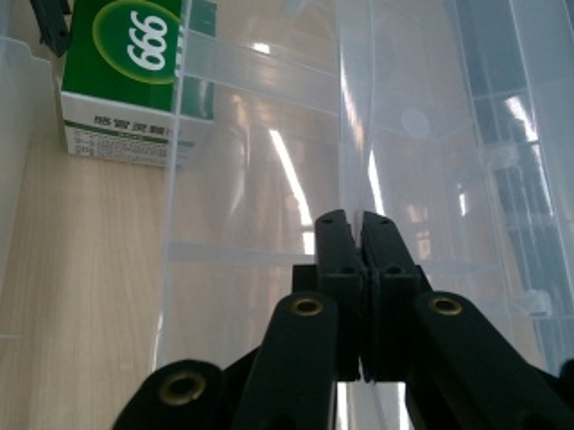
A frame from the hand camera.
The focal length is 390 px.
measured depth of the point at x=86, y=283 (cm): 25
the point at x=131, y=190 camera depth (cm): 28
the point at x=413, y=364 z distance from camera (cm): 7
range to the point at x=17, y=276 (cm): 24
